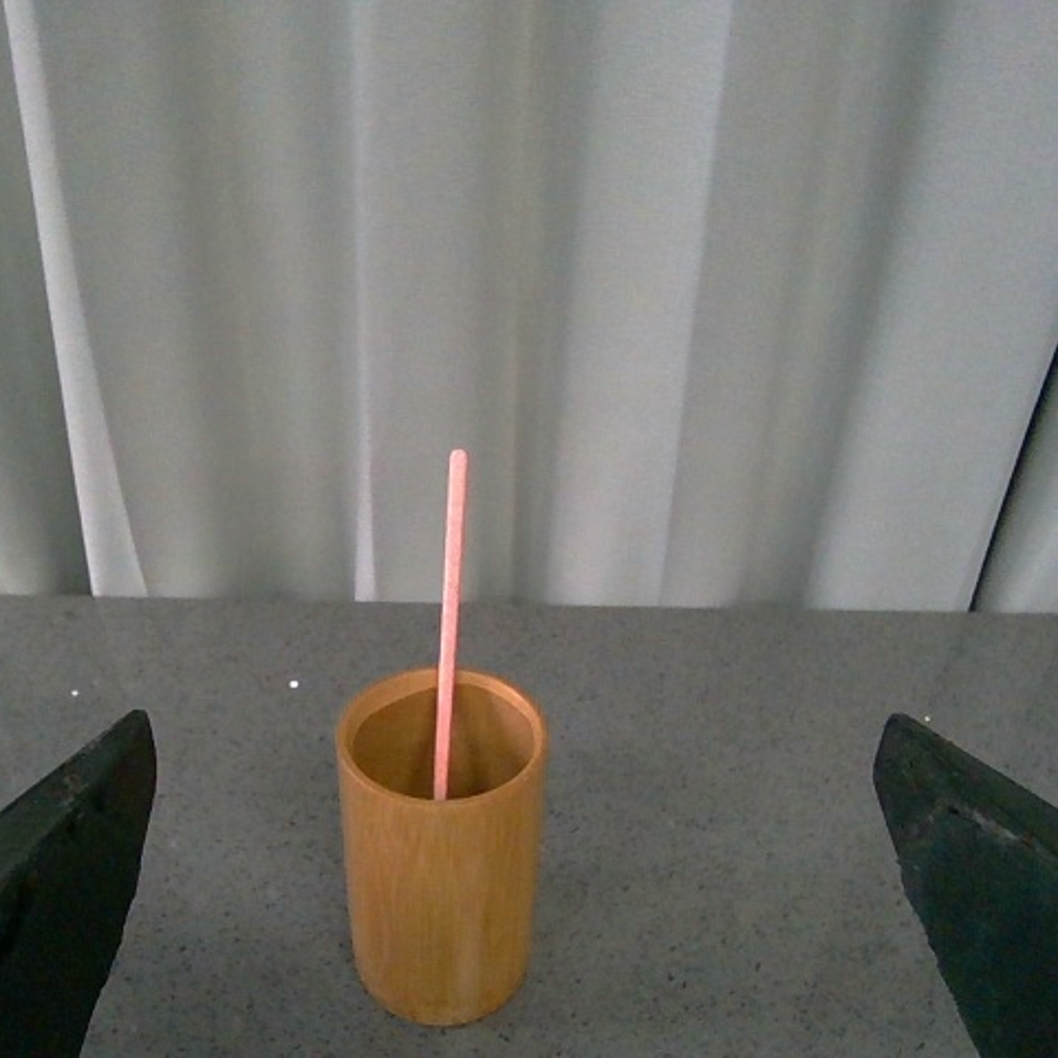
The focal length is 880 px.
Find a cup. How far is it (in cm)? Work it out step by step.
Location: (441, 871)
Endpoints: (344, 846), (538, 846)
Apparent span = 538 − 344 = 194 px
Real span ≈ 7.5 cm
Depth = focal length × real span ÷ apparent span = 880 × 7.5 ÷ 194 = 34.0 cm
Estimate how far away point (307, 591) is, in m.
0.701
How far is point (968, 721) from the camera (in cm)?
53.8
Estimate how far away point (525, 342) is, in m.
0.584
